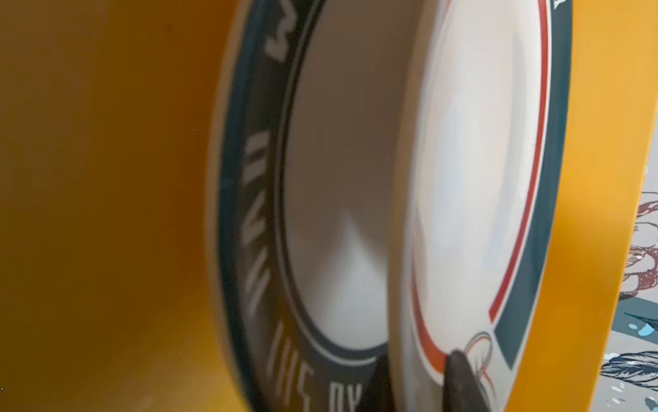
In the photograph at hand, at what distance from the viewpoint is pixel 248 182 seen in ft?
0.235

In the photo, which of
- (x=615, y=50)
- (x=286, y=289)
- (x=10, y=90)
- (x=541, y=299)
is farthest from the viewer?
(x=541, y=299)

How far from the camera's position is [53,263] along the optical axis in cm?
7.7

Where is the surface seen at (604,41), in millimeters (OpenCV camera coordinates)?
(128, -71, 162)

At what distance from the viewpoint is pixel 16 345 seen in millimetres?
78

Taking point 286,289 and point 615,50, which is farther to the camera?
point 615,50

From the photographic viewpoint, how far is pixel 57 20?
0.214 feet

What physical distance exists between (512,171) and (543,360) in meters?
0.079

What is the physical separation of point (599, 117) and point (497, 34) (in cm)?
10.1

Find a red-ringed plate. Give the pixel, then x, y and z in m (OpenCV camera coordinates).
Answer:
(475,132), at (0.050, -0.023, 0.130)

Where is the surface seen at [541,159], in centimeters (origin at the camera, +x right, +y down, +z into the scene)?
(9.2, -1.8, 16.3)

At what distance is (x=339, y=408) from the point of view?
102mm

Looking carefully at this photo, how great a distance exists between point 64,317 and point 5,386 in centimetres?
1.0

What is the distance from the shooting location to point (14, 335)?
0.077 m

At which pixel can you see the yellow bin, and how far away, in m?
[25, 95], 0.066 m

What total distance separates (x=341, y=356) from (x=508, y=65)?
4.08 inches

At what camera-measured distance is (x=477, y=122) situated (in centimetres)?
13.0

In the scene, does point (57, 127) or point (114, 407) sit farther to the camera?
point (114, 407)

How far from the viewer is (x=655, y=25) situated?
148 mm
